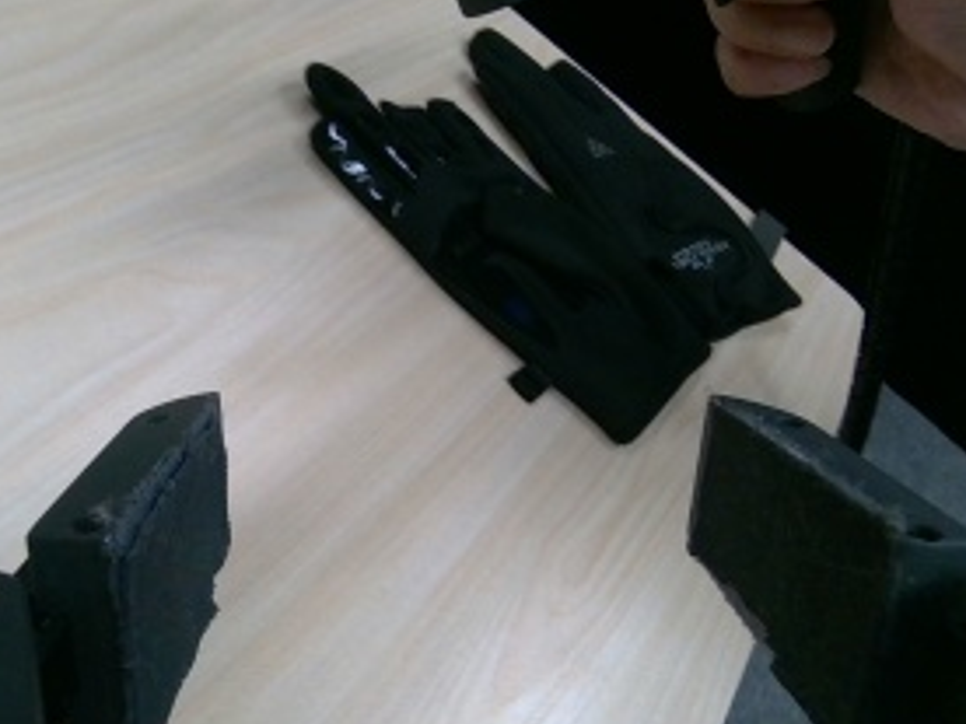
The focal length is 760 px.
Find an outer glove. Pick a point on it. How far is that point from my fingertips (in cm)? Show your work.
Where the fingertips would meet: at (460, 448), depth: about 11.4 cm
Outer glove: at (516, 253), depth: about 33.4 cm
Forward = object depth - fingertip depth = 33.4 - 11.4 = 22.0 cm
Right of the fingertips: about 4.3 cm
Down from the fingertips: about -7.1 cm
Distance = sqrt(forward^2 + right^2 + down^2) = sqrt(22.0^2 + 4.3^2 + (-7.1)^2) = 23.5 cm
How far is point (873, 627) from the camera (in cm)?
6.9
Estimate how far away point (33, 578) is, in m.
0.069
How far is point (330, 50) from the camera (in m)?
0.379
